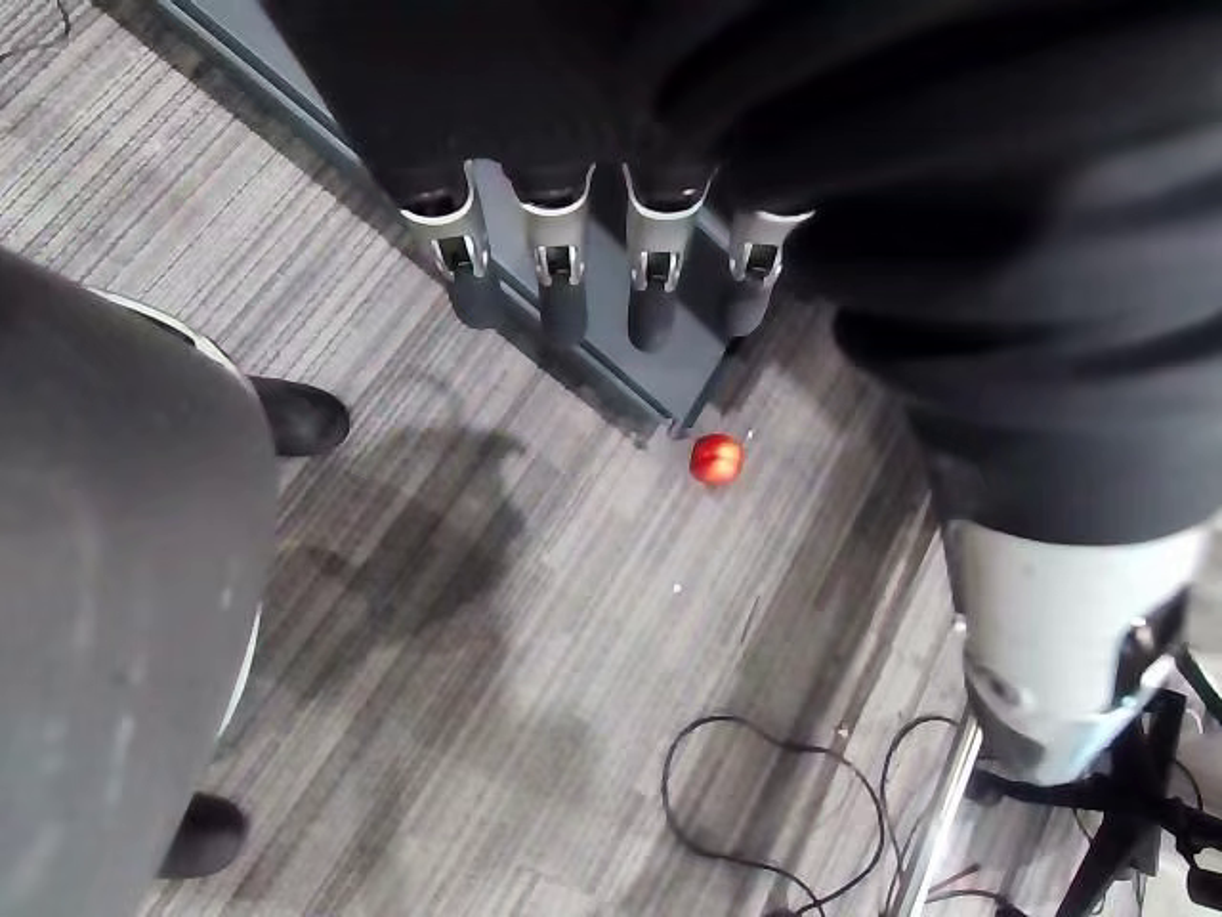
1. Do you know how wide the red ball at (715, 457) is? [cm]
Looks like 6.6 cm.
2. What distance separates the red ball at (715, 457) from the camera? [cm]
Maybe 71.0 cm.
